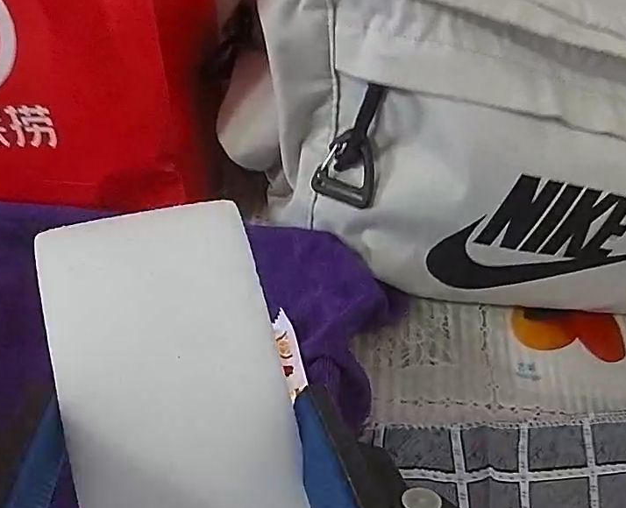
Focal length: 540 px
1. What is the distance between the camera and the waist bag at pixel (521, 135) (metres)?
0.239
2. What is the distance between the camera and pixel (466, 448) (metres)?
0.249
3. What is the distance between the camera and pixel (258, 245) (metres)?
0.290
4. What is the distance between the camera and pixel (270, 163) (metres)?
0.300
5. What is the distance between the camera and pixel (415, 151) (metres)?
0.254
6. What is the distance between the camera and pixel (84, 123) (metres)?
0.256
